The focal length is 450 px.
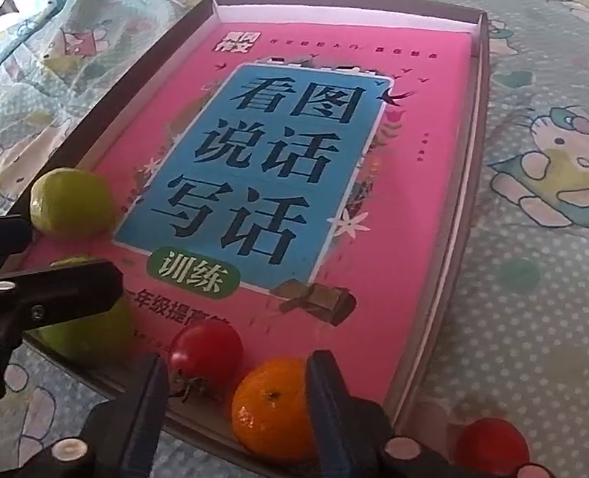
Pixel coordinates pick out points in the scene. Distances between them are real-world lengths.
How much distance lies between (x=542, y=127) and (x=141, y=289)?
249mm

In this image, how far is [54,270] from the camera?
124mm

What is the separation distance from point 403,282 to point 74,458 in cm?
15.1

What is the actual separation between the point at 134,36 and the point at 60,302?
0.342 metres

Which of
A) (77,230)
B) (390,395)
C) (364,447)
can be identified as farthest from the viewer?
(77,230)

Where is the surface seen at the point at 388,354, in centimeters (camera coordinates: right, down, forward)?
(3.8, 4.5, 17.2)

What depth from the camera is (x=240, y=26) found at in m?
0.342

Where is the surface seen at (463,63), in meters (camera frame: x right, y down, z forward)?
(0.116, -0.116, 0.269)

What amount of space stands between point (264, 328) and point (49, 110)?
285 mm

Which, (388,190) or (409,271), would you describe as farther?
(388,190)

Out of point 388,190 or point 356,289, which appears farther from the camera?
point 388,190

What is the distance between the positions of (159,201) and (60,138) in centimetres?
13.0

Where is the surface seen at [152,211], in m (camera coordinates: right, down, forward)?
(-0.077, -0.015, 0.236)

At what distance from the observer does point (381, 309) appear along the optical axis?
18.4 centimetres

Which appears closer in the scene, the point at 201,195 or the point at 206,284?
the point at 206,284

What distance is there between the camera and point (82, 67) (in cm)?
35.7

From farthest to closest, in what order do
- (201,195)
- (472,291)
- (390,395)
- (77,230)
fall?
(201,195) → (77,230) → (472,291) → (390,395)

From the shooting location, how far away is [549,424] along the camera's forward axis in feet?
0.494

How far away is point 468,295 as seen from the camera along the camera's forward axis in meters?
0.188

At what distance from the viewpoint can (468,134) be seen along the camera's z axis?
234mm

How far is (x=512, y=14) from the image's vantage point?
325mm

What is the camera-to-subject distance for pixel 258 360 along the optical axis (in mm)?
179

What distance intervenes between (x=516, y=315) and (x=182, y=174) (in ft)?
0.623
